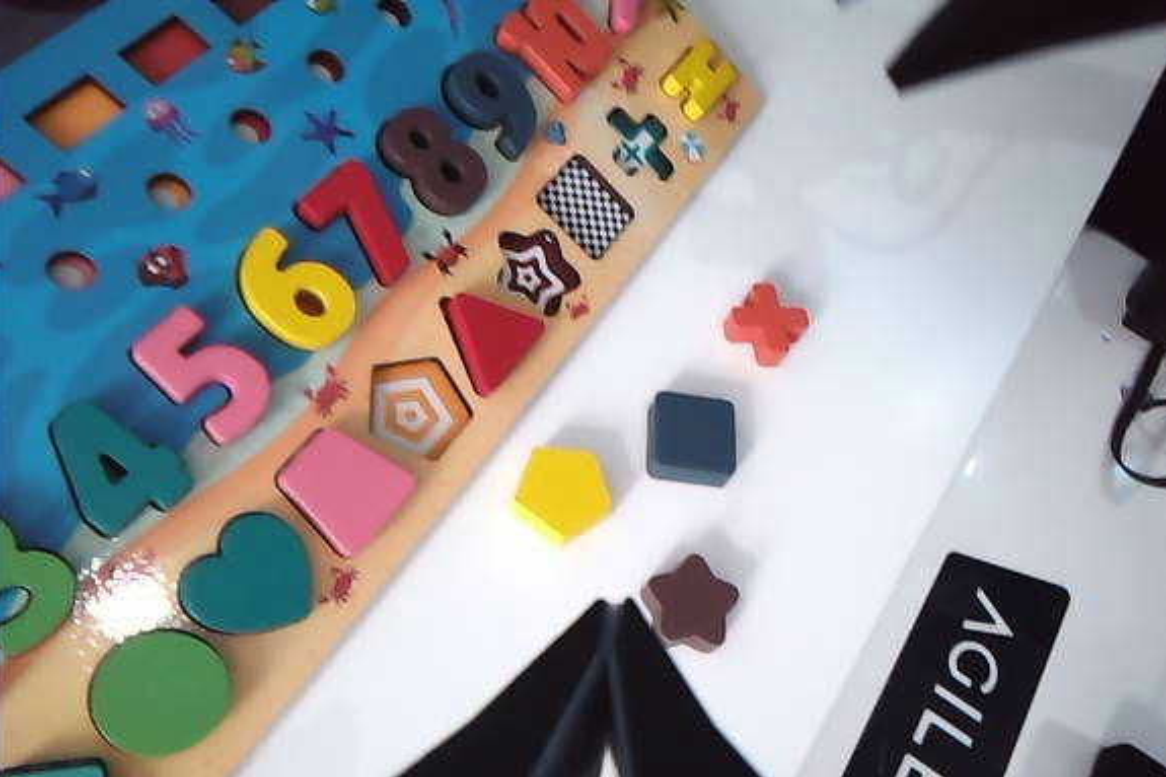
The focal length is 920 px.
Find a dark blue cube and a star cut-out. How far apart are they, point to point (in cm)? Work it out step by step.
Dark blue cube: at (692, 427), depth ≈ 41.5 cm
Star cut-out: at (688, 599), depth ≈ 38.5 cm
Offset in the image plane ≈ 7.4 cm
Depth offset = 41.5 - 38.5 = 3.0 cm
Distance = √(offset in the image plane² + depth offset²) = √(7.4² + 3.0²) = 8.0 cm
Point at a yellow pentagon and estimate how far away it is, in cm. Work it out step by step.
Pixel: (560, 498)
Edges: (524, 476), (610, 513)
Size in pixels = √((610 - 524)² + (513 - 476)²) = 94 px
True size ≈ 3.9 cm
Distance from the camera = focal length · true size / size in pixels = 920 · 3.9 / 94 = 38.2 cm
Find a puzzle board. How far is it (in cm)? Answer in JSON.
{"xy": [187, 151], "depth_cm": 35.2}
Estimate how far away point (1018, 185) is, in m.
0.573
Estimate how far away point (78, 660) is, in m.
0.298
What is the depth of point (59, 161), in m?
0.329
